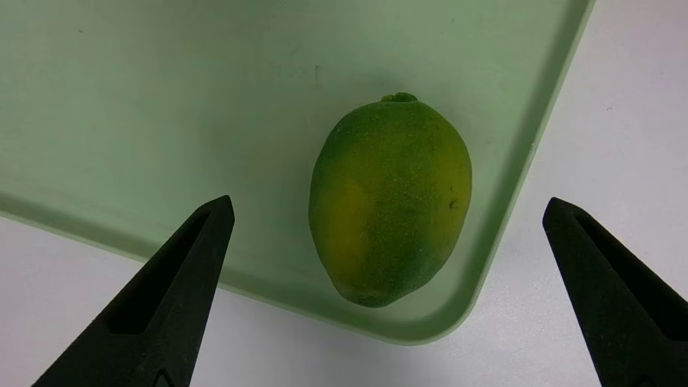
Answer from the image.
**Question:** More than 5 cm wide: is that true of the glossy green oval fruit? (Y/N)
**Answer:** Y

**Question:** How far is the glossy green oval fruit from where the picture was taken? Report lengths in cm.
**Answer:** 13.9 cm

